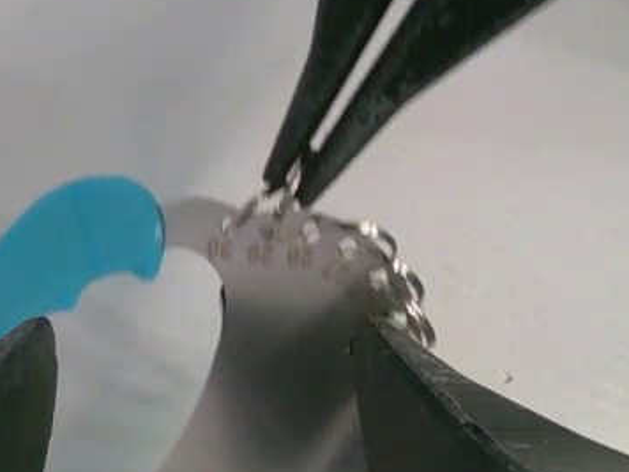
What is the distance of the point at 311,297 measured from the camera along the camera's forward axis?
16.7 cm

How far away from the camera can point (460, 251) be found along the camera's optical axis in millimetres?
303

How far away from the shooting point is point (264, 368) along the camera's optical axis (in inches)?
6.67

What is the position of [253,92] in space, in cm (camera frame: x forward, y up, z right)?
(33.7, 6.3, -2.8)

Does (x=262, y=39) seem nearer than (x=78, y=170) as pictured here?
No

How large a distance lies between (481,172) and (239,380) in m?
0.188

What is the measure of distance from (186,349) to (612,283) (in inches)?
6.44

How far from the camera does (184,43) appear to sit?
1.147 feet

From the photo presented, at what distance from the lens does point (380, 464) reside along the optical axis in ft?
0.420

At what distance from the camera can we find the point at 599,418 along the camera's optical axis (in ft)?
0.891

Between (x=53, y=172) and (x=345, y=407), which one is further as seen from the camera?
(x=53, y=172)

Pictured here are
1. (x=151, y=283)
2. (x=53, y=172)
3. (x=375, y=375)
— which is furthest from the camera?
(x=53, y=172)

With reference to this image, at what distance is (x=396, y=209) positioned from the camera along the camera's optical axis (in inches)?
12.23

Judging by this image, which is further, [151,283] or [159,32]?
[159,32]

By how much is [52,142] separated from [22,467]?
0.218 metres

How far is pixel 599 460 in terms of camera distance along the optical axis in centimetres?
8.5

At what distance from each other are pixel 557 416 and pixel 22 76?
25.5cm

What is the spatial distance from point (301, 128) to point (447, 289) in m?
0.154

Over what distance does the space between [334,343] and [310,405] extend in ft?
0.048

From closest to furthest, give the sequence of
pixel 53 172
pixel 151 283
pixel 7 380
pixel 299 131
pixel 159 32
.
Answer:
pixel 7 380
pixel 299 131
pixel 151 283
pixel 53 172
pixel 159 32

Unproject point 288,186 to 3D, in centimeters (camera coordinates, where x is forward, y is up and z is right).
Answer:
(16.9, 1.1, -0.6)

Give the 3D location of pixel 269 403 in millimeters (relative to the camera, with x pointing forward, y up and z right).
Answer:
(168, -37, -10)

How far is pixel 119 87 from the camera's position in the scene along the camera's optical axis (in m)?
0.329
